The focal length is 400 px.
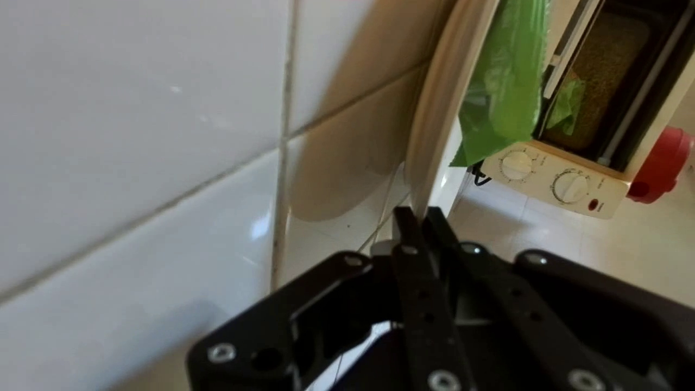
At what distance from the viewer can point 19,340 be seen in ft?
0.215

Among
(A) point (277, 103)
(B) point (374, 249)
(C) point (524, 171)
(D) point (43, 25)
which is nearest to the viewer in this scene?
(D) point (43, 25)

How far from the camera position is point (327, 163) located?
133 mm

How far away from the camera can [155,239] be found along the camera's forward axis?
83 millimetres

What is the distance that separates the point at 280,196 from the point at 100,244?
0.175 ft

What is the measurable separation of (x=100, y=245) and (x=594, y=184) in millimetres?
605

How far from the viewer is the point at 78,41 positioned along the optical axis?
2.07 inches

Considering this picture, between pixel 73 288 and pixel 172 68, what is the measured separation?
42 mm

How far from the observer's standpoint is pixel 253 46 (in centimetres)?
8.2

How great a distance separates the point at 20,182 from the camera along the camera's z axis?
54 mm

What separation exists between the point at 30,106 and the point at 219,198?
0.154 feet

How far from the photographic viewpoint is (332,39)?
0.347 feet

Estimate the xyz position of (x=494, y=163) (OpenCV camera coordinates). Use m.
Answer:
(0.210, -0.049, 0.570)

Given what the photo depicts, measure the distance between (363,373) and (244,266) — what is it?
5.1cm

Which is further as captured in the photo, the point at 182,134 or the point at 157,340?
the point at 157,340

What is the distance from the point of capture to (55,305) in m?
0.069

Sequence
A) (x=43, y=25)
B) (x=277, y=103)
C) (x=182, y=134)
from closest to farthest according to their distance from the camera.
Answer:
(x=43, y=25)
(x=182, y=134)
(x=277, y=103)

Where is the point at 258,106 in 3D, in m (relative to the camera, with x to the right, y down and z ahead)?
(-0.021, -0.021, 0.091)

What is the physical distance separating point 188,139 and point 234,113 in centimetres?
1.2

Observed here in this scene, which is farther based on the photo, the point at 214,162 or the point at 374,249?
the point at 374,249

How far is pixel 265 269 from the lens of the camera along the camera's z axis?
132mm

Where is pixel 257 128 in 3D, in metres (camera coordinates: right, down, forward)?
(-0.022, -0.016, 0.095)

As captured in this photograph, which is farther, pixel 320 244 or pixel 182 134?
pixel 320 244
